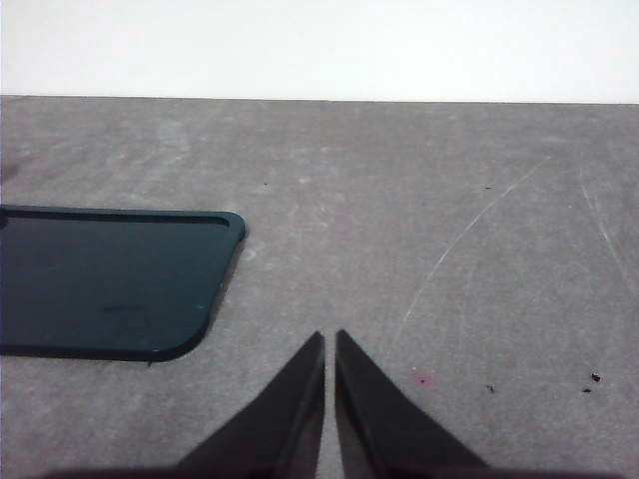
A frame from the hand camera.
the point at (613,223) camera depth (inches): 16
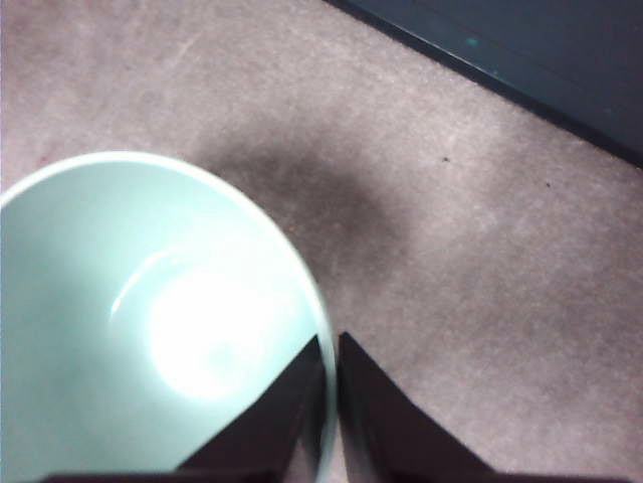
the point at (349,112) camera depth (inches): 7
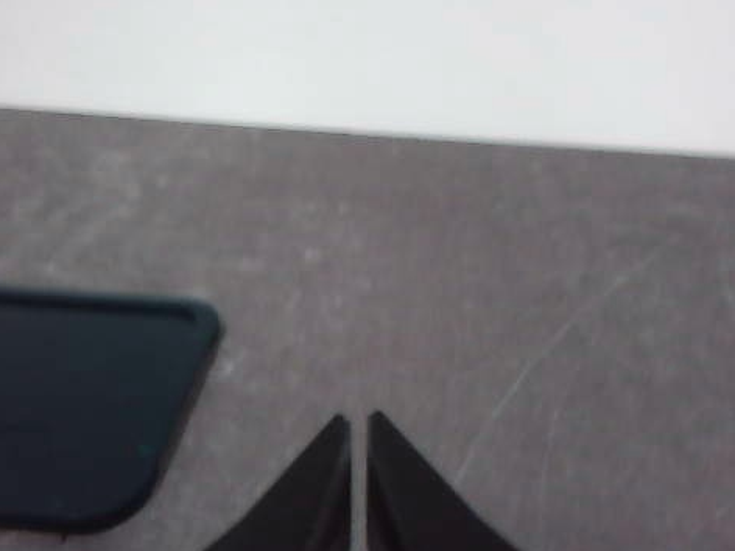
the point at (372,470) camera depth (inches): 4
